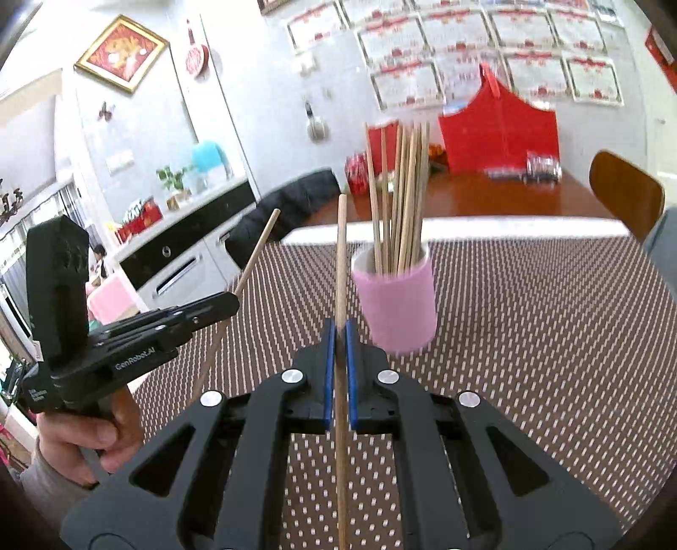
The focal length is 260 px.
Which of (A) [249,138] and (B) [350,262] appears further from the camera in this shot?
(A) [249,138]

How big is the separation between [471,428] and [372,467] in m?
0.18

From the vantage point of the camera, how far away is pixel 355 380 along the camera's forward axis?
82 mm

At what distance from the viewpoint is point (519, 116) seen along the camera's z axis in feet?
1.84

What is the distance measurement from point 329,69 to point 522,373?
3.908 ft

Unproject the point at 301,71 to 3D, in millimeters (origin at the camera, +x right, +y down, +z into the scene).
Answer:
(-172, -855, 946)

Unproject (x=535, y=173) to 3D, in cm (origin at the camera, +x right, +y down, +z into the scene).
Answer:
(58.3, -25.9, 58.2)

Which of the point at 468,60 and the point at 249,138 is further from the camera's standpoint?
the point at 249,138

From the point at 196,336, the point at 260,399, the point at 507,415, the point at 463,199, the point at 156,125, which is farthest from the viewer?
the point at 156,125

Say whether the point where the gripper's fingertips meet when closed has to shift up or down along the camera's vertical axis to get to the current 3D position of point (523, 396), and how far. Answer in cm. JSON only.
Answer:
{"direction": "down", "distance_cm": 9.0}

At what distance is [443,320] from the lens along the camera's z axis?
0.976 feet

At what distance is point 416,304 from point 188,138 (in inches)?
66.85

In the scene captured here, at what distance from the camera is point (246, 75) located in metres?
1.04

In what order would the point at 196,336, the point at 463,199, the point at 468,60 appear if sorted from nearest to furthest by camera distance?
the point at 196,336, the point at 463,199, the point at 468,60

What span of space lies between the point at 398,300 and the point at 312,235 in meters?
0.44

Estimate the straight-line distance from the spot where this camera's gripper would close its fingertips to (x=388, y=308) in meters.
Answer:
0.12

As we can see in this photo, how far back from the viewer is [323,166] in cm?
119.6

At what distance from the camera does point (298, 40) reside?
85.2 cm

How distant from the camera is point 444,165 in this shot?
0.84m

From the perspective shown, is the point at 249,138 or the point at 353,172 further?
the point at 249,138

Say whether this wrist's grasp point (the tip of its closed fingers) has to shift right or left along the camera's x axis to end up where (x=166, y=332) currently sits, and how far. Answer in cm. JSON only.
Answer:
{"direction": "left", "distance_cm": 9.2}

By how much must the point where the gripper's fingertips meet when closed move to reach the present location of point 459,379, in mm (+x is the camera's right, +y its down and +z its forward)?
(119, 82, 94)

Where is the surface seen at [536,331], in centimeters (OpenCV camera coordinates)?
(22.2, 8.0, 22.6)

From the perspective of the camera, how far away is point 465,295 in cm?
31.9

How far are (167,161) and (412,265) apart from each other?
1556mm

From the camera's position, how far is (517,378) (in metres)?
0.19

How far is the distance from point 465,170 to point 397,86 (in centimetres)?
43.7
